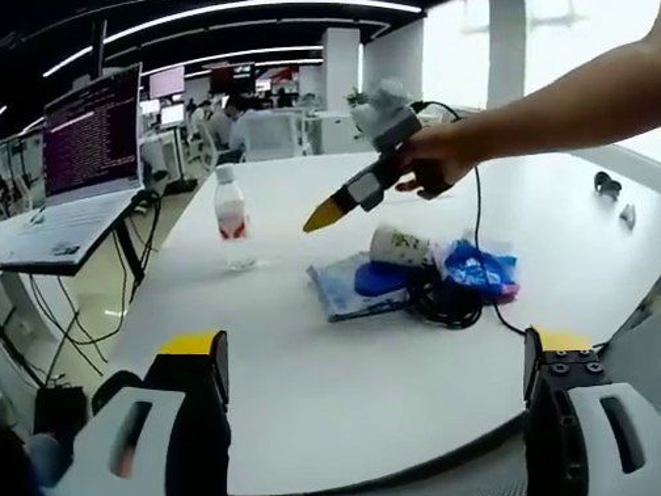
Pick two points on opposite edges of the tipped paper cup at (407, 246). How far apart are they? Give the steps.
Physical size: about 9.3 cm
Opposite edges: (371, 242), (431, 250)
Size in the image = sqrt((431 - 371)^2 + (250 - 242)^2) = 61 px
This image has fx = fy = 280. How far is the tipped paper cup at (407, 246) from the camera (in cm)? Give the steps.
Distance = focal length * physical size / size in the image = 280 * 9.3 / 61 = 42.7 cm
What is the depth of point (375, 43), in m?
5.807
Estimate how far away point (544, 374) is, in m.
0.063
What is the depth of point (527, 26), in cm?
213.7
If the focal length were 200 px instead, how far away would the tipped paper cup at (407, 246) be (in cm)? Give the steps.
Distance = focal length * physical size / size in the image = 200 * 9.3 / 61 = 30.5 cm
